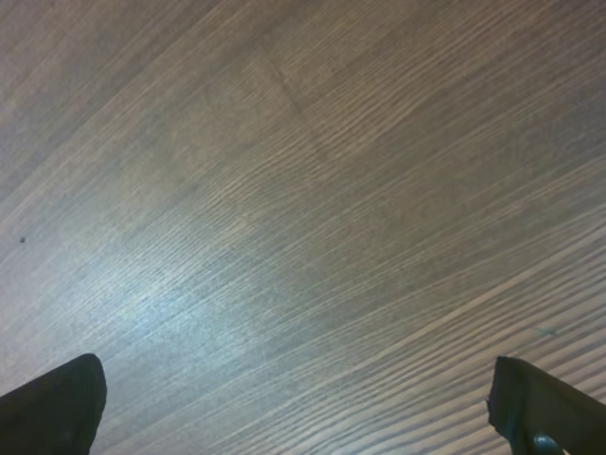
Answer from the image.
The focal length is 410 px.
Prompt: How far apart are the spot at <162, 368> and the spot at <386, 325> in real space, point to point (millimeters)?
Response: roughly 183 mm

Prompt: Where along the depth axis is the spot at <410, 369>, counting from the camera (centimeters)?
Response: Looks like 27.3 cm.

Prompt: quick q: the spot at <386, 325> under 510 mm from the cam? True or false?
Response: True.

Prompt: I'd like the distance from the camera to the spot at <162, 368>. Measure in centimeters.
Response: About 32.7 cm.

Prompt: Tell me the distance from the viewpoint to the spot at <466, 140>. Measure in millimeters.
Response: Maybe 253 mm.

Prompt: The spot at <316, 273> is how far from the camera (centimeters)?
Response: It's 28.6 cm away.

